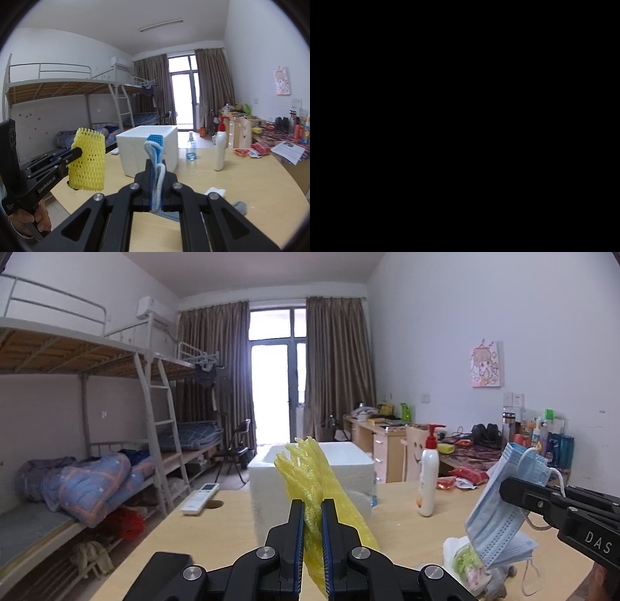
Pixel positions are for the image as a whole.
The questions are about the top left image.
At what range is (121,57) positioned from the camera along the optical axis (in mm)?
3385

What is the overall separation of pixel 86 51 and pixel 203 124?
12.886 ft

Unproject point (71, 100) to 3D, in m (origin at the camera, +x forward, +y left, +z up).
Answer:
(2.050, 1.804, 0.687)

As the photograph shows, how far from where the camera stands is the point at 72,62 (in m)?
1.85

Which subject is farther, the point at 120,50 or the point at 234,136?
the point at 120,50

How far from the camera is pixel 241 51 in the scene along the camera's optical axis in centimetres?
152.5

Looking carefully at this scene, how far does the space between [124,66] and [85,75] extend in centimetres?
150.6

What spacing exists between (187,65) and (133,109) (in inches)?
97.47

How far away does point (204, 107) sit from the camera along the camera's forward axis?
331.0 centimetres

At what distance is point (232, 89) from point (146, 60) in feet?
10.11

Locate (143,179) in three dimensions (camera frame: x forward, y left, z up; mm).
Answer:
(87, 9, -36)

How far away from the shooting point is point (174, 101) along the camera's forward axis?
148.73 inches

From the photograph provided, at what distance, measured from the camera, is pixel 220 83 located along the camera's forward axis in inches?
116.94

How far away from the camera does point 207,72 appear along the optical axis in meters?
3.04

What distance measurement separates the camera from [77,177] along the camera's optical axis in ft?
0.55

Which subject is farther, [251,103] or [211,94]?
[211,94]

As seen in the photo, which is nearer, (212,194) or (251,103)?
(212,194)
